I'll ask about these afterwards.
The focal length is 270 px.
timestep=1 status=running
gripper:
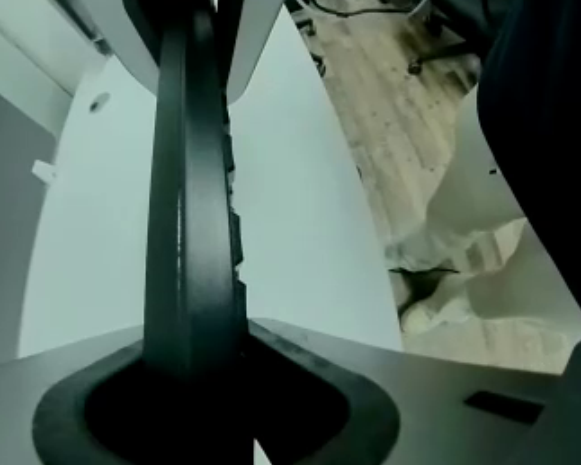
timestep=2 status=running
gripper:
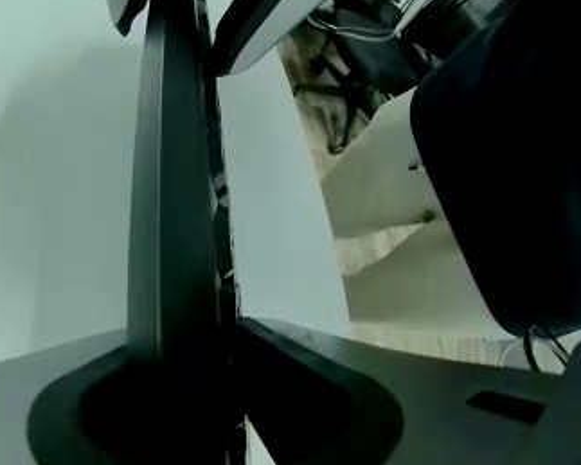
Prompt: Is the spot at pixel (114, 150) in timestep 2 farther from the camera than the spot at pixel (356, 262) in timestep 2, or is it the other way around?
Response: the spot at pixel (356, 262) in timestep 2

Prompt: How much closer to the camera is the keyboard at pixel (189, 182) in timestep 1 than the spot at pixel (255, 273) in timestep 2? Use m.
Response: 0.116 m

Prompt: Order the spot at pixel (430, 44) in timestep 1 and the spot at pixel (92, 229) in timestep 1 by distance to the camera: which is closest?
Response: the spot at pixel (92, 229) in timestep 1

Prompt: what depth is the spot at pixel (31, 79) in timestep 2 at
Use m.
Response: 0.139 m

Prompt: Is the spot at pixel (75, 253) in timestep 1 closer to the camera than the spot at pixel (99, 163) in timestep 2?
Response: no

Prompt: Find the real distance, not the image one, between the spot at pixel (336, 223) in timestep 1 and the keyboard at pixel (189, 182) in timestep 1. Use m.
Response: 0.265 m

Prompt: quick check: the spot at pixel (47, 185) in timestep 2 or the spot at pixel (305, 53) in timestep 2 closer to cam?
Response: the spot at pixel (47, 185) in timestep 2

